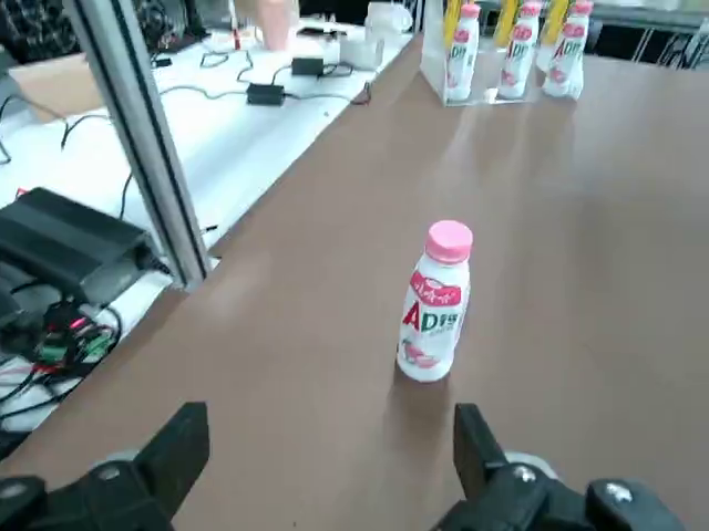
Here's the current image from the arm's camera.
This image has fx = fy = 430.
Aligning the TCP with the drink bottle at column 431, row 326 requires a shift to the right.
The approach-axis offset between the TCP and the drink bottle at column 431, row 326 is 26.9 cm.
